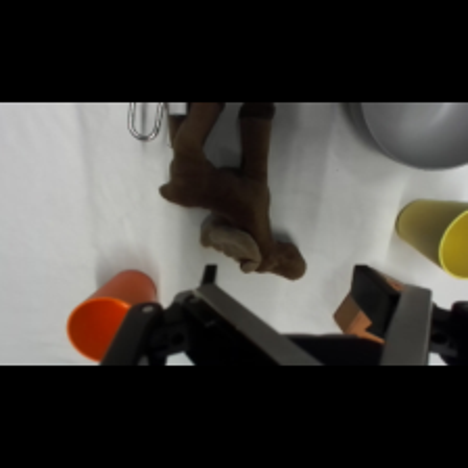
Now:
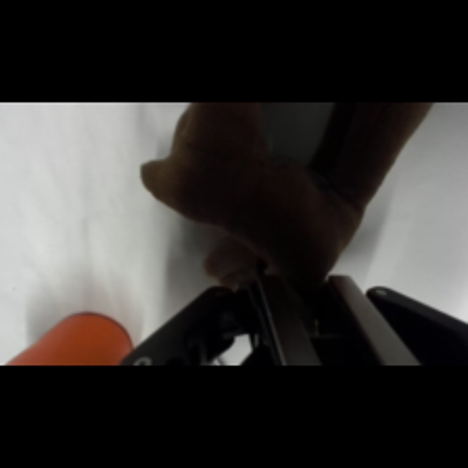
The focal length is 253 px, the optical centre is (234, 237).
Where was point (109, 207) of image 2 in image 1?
[134, 209]
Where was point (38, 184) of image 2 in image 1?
[96, 201]
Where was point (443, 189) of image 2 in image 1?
[314, 175]
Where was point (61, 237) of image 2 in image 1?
[110, 228]
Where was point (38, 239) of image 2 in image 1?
[98, 231]
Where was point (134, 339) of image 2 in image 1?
[156, 283]
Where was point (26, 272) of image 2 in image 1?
[93, 250]
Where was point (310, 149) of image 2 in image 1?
[235, 164]
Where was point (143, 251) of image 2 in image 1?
[154, 231]
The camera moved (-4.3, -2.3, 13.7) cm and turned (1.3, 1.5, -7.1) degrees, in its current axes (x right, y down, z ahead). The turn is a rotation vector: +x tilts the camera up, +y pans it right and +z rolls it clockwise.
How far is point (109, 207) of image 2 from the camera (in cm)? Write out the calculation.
Same point in image 1: (134, 209)
Lens distortion: small
With the camera's turn undone = (134, 209) rotated by (-1.3, -1.5, 7.1) degrees = (130, 202)
Shift in x = 130 − 109 = 21 px
Pixels from centre = 130 − 234 = -104 px
Depth = (focal length × move right − pixels from centre × move ahead) ÷ shift = (253 × (-4.3) − (-104) × 13.7) ÷ 21 = (-1087.9 − (-1424.8)) ÷ 21 = 336.9 ÷ 21 = 16.0 cm
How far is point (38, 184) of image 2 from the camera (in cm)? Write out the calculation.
Same point in image 1: (96, 201)
Lens distortion: small
With the camera's turn undone = (96, 201) rotated by (-1.3, -1.5, 7.1) degrees = (93, 189)
Shift in x = 93 − 38 = 55 px
Pixels from centre = 93 − 234 = -141 px
Depth = (focal length × move right − pixels from centre × move ahead) ÷ shift = (253 × (-4.3) − (-141) × 13.7) ÷ 55 = (-1087.9 − (-1931.7)) ÷ 55 = 843.8 ÷ 55 = 15.3 cm
